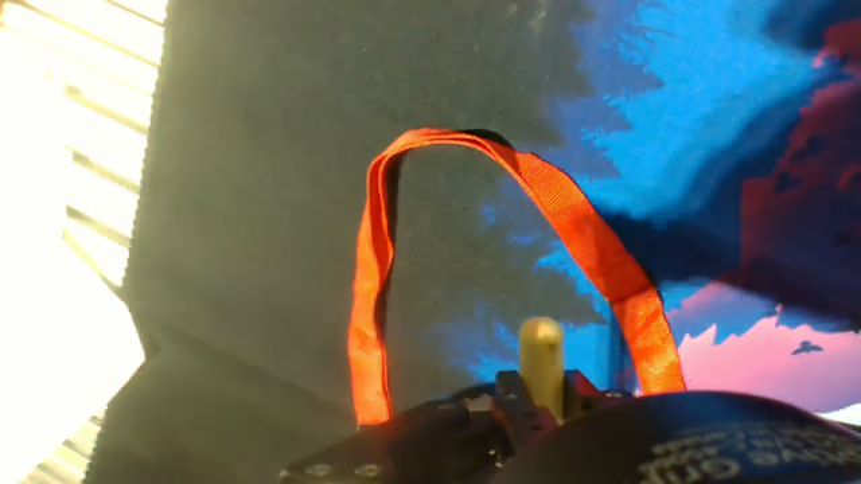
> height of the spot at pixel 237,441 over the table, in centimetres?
~0.0 centimeters
